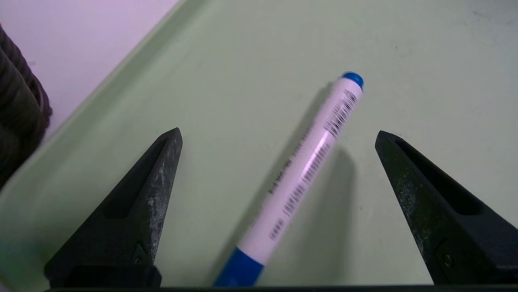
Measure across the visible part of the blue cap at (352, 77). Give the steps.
True span ~ 1.2 cm
Edge pixels: (344, 72), (363, 84)
Span in pixels = sqrt((363 - 344)**2 + (84 - 72)**2) = 22 px
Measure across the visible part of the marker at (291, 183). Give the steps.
True span ~ 1.5 cm
Edge pixels: (278, 175), (306, 192)
Span in pixels = sqrt((306 - 278)**2 + (192 - 175)**2) = 33 px
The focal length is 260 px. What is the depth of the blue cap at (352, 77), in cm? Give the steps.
Depth = focal length * true span / span in pixels = 260 * 1.2 / 22 = 14.2 cm
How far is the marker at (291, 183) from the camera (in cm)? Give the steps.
Depth = focal length * true span / span in pixels = 260 * 1.5 / 33 = 11.8 cm
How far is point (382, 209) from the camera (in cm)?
13.6
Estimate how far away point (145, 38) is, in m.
0.150
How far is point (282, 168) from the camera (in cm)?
13.6
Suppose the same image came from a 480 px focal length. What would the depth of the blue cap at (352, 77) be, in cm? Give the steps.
Depth = focal length * true span / span in pixels = 480 * 1.2 / 22 = 26.2 cm
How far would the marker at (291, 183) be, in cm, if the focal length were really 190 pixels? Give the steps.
Depth = focal length * true span / span in pixels = 190 * 1.5 / 33 = 8.6 cm
